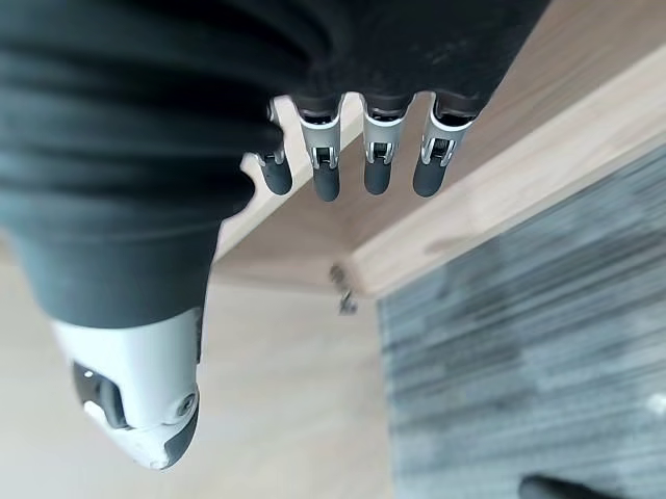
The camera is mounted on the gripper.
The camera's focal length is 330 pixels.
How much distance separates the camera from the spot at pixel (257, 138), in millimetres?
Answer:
Estimated at 56mm.
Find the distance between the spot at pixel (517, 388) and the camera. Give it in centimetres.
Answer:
Close to 57.1cm.
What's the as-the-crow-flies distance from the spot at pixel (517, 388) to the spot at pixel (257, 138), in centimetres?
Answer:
Close to 67.2cm.
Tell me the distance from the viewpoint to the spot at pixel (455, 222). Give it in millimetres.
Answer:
The spot at pixel (455, 222) sits about 589mm away.
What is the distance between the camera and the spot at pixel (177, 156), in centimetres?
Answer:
4.6cm.
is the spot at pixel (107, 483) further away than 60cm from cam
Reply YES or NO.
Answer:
NO
